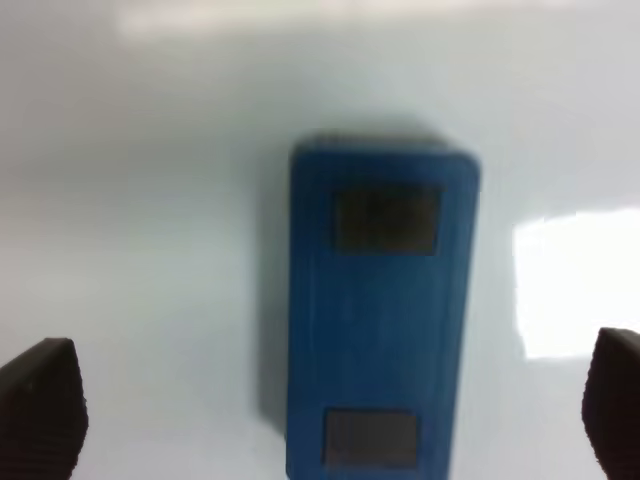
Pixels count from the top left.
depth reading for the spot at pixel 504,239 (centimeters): 20.1
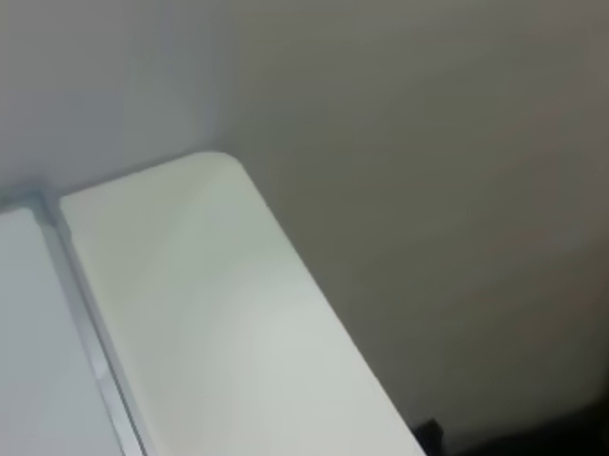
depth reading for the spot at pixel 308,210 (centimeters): 103.6
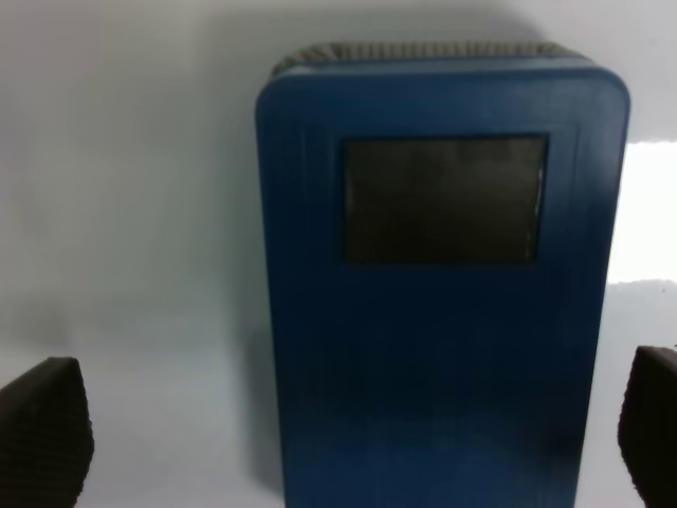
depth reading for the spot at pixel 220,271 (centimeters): 14.7
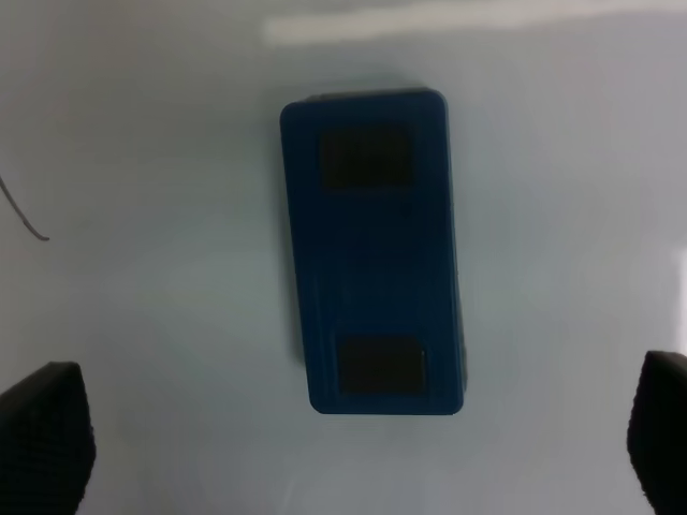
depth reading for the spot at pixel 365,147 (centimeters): 21.4
